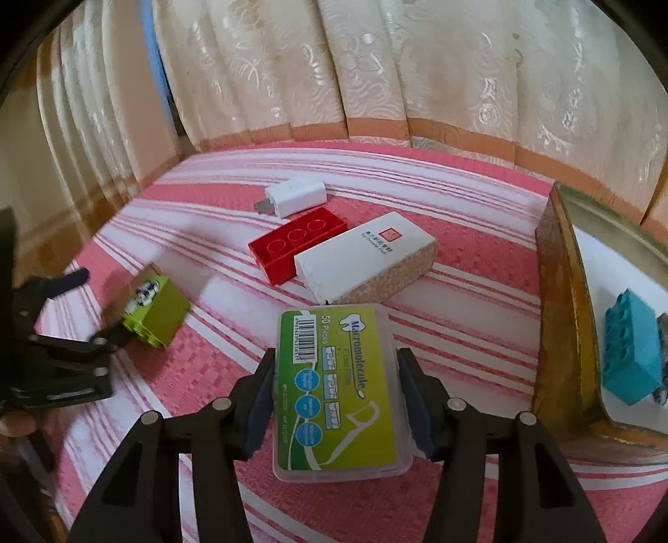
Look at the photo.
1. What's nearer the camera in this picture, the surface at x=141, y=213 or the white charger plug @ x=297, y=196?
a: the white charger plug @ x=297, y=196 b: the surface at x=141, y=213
a
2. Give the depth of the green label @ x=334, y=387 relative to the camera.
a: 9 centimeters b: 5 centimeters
a
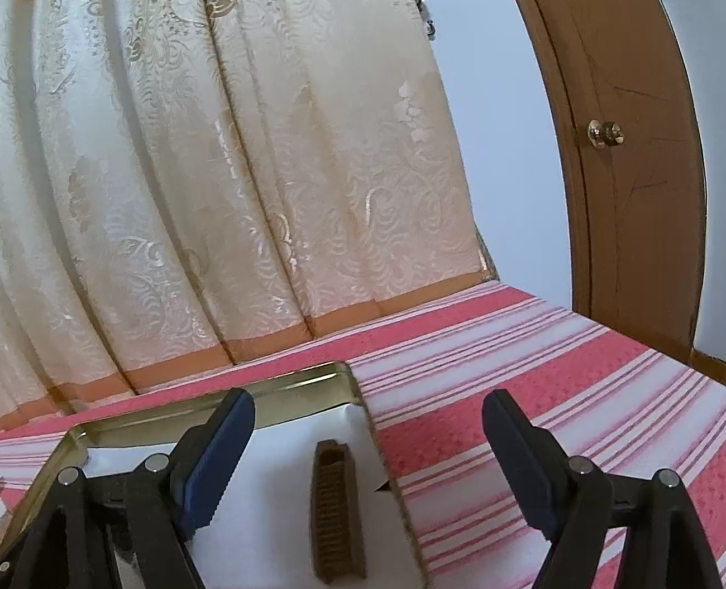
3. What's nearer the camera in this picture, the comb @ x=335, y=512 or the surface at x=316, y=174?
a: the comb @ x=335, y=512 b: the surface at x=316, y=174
a
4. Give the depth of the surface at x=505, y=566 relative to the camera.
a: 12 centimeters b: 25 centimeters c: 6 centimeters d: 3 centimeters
a
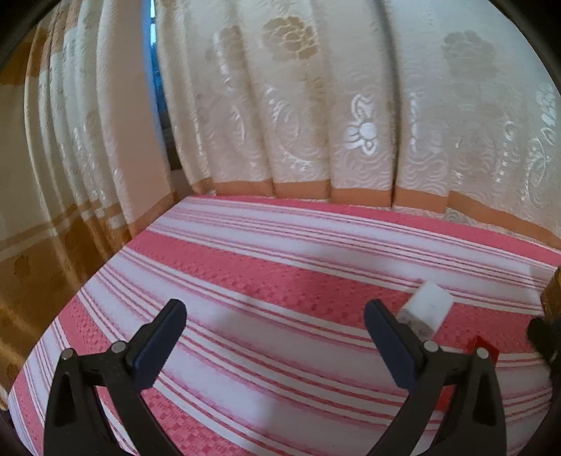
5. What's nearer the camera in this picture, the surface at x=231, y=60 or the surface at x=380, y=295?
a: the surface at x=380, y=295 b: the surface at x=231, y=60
a
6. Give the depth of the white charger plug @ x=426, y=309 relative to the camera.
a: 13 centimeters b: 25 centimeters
a
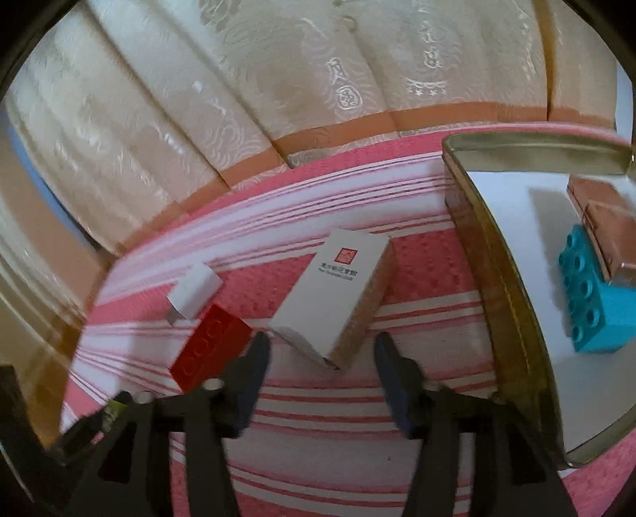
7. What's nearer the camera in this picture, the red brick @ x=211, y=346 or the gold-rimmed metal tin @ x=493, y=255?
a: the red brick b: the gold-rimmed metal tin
b
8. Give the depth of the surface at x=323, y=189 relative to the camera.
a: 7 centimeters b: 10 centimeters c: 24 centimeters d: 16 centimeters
c
